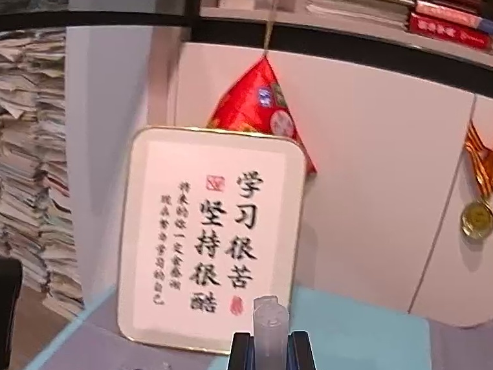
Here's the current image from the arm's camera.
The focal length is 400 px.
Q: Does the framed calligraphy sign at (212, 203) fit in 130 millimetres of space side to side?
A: no
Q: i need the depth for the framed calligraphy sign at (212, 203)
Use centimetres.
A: approx. 42.0 centimetres
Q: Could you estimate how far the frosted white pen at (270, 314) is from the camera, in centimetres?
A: approx. 12.8 centimetres
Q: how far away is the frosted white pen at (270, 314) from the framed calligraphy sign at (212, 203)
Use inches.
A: approx. 12.0 inches
